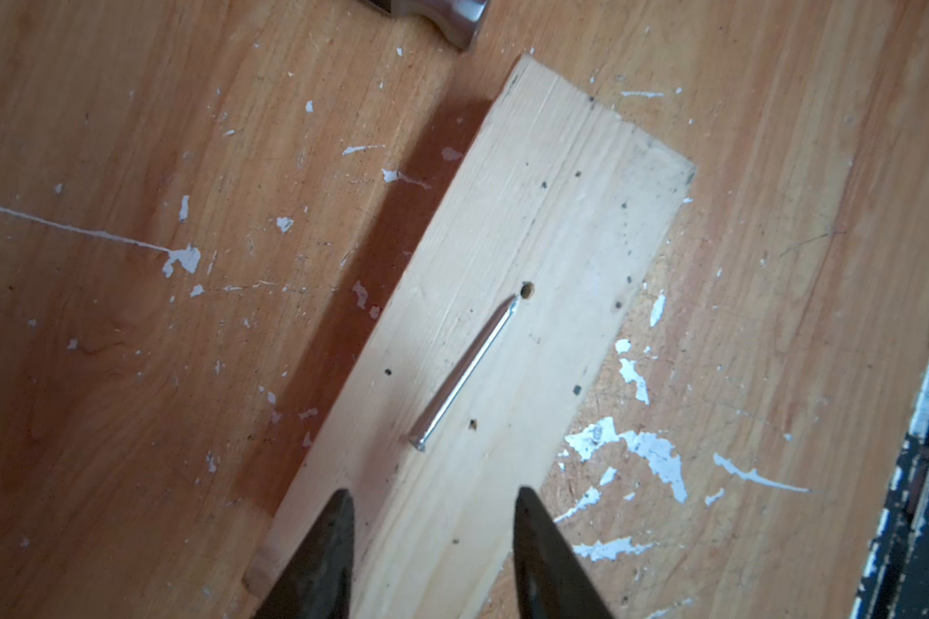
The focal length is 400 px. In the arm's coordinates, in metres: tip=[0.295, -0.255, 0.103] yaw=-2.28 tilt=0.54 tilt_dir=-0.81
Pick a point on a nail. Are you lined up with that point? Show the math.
Nail: pixel (464, 370)
Where the gripper would land: (427, 448)
Gap right in the picture ≈ 0.013 m
Gap up in the picture ≈ 0.025 m
Picture right, in the arm's axes = (cos(yaw), sin(yaw)) = (cos(-2.28), sin(-2.28)) = (-0.651, -0.759)
Picture up, in the arm's axes = (-sin(yaw), cos(yaw)) = (0.759, -0.651)
Move = gap right × picture right + gap up × picture up = 0.013 × (-0.651, -0.759) + 0.025 × (0.759, -0.651) = (0.011, -0.026) m
New position = tip + move = (0.295, -0.255) + (0.011, -0.026) = (0.306, -0.281) m
Distance to move = √(0.011² + (-0.026)²) = 0.028 m
Lined up (within 0.02 m)? 0.028 ≥ 0.02, so no
